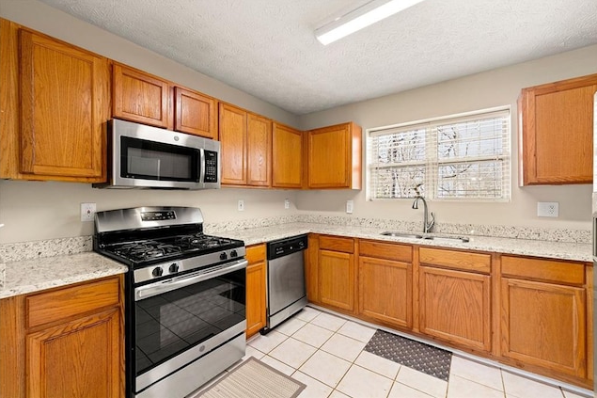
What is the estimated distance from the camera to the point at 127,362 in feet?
4.96

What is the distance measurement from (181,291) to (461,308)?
2183 mm

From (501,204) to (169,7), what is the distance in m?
3.15

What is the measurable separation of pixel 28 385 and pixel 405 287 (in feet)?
8.41

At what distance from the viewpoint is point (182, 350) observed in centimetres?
172

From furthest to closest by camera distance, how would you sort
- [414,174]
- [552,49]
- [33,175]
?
[414,174]
[552,49]
[33,175]

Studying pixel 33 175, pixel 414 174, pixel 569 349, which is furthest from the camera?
pixel 414 174

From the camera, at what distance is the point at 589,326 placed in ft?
5.54

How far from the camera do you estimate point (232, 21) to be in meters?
1.82

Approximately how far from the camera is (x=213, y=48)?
7.10 ft

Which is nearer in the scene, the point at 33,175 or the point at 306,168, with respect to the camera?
the point at 33,175

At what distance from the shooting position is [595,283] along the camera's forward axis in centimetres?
147

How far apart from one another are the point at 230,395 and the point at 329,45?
2.69 m

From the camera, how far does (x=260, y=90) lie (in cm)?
304

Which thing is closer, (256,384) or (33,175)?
(33,175)

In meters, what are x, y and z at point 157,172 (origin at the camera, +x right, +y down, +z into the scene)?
(-1.06, -0.20, 1.95)

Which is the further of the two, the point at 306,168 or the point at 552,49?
the point at 306,168

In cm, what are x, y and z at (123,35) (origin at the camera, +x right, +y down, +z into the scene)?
(-136, -127, 202)

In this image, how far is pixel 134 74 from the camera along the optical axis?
1.87 m

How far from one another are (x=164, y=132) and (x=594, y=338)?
3029 millimetres

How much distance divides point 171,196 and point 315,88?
1.93 metres

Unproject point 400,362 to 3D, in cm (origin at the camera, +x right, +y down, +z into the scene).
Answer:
(81, 131, 207)

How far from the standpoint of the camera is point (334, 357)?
7.05 feet
